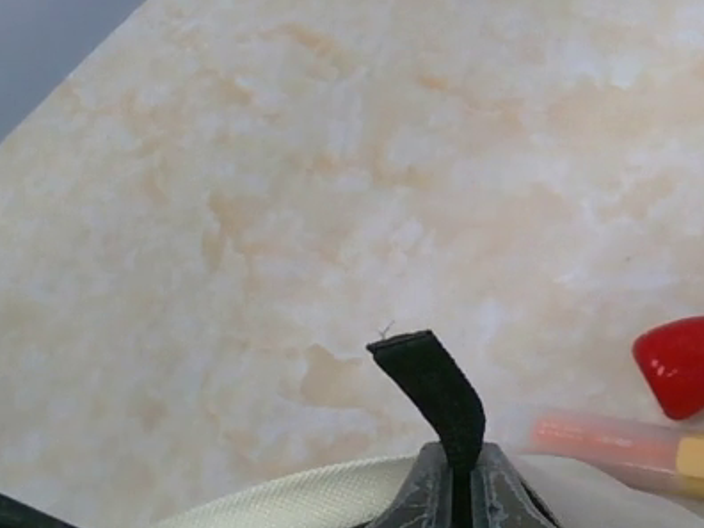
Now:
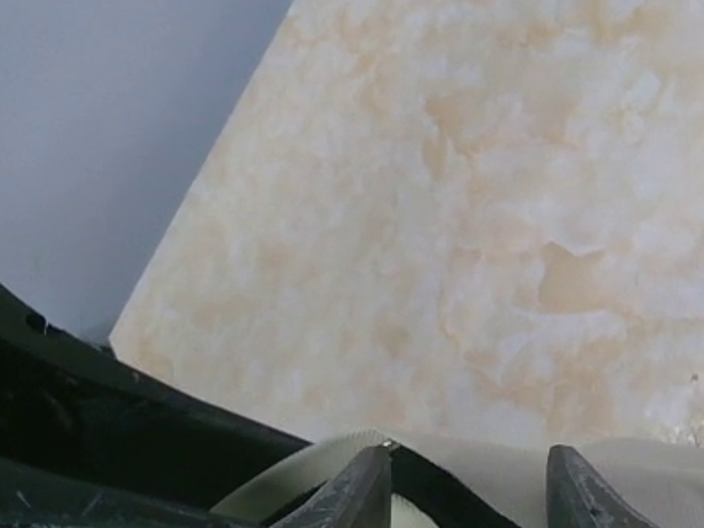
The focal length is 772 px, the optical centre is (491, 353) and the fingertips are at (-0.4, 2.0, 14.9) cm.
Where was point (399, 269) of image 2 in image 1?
[163, 347]
